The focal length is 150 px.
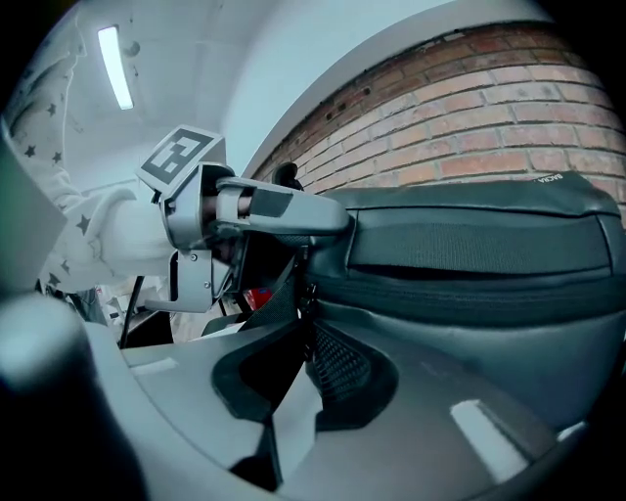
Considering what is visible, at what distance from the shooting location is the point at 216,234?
0.11 m

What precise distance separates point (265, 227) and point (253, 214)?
0.041ft

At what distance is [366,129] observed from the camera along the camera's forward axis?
406mm

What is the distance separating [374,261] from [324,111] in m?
0.73

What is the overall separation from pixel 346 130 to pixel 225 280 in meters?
0.62

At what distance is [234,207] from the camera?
100 mm

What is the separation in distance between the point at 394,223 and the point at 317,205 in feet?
0.21

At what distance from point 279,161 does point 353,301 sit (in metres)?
0.99

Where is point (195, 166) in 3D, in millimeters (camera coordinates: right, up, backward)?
(-83, 58, -80)

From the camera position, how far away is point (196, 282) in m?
0.10

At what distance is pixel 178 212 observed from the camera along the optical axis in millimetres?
78

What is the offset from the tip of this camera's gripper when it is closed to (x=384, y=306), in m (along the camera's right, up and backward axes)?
(0.063, 0.008, 0.004)

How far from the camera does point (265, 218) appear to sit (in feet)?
0.33

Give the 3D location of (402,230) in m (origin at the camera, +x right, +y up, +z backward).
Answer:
(0.074, 0.015, -0.109)

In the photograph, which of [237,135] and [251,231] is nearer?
[251,231]

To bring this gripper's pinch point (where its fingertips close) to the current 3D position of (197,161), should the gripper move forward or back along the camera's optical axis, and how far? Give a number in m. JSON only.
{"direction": "back", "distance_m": 0.025}

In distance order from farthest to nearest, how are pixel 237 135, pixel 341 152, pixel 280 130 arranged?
pixel 237 135, pixel 280 130, pixel 341 152

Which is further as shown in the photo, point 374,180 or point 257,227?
point 374,180

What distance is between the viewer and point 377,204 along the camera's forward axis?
122 millimetres

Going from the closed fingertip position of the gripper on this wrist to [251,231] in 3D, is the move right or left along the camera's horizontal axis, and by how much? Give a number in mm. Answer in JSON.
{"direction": "left", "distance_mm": 40}

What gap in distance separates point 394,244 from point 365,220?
0.04 metres

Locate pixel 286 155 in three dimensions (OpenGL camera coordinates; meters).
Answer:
(-0.158, 0.557, -0.790)

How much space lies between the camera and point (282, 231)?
107mm

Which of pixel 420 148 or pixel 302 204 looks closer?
pixel 302 204

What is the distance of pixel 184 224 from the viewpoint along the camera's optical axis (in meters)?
0.08

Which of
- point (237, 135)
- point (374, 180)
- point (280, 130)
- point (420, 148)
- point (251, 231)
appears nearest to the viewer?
point (251, 231)

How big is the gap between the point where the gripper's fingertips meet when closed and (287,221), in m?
0.07
